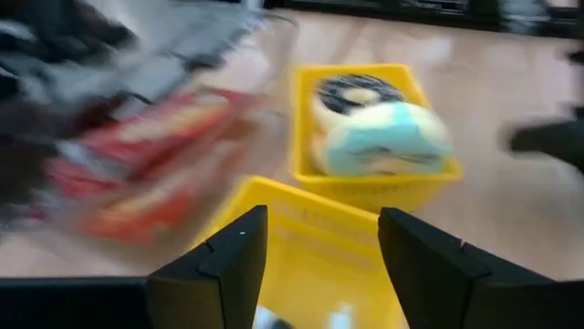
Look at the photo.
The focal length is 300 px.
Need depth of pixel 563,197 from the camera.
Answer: About 9.3 inches from the camera.
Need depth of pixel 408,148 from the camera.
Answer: About 6.5 inches from the camera.
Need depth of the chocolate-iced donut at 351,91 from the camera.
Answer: About 9.9 inches from the camera.
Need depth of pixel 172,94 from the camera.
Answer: About 14.6 inches from the camera.
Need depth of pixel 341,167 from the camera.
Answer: About 7.3 inches from the camera.
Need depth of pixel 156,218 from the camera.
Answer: About 7.2 inches from the camera.
